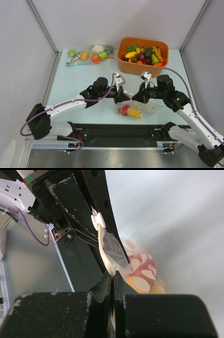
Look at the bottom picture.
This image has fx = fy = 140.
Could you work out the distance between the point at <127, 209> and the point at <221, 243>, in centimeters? 27.5 centimeters
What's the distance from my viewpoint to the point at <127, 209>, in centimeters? 44.2 centimeters
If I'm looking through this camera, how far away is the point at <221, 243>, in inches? 12.4 inches
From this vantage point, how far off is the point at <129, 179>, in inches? 18.1 inches
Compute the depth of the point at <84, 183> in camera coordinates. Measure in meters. 0.120 meters
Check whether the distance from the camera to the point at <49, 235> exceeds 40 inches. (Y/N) N
